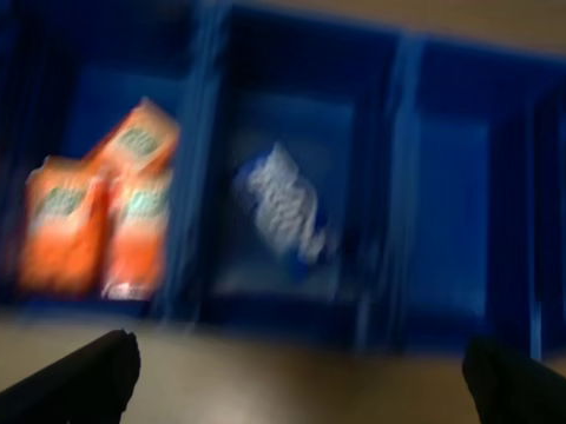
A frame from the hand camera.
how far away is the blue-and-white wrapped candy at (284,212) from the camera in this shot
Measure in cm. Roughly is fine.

23 cm

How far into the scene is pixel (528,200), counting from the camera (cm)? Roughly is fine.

22 cm

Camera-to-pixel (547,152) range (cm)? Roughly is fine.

21 cm

